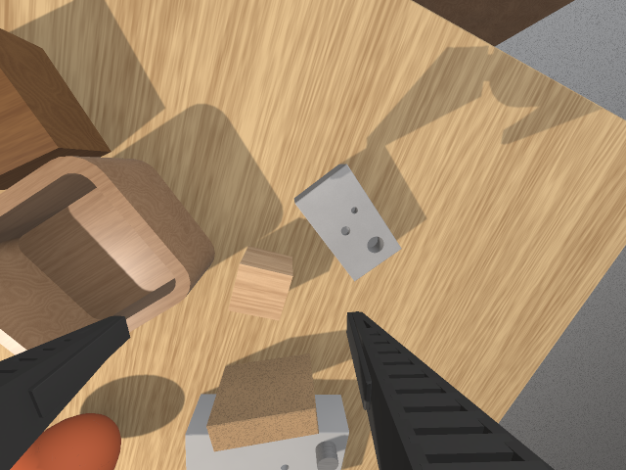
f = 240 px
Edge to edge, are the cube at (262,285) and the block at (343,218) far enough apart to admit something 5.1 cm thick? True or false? False.
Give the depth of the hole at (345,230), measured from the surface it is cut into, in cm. 0.4
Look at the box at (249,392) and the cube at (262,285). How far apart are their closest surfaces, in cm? 7.2
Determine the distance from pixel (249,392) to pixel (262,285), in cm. 10.8
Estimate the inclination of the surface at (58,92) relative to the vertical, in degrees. 0
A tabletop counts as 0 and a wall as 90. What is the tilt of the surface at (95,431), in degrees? 78
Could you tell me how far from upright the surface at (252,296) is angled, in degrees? 90
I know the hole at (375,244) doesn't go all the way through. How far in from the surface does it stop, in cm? 1.4
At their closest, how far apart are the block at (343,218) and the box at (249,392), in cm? 10.1
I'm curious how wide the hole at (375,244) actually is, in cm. 1.4
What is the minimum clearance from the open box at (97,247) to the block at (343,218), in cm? 8.0
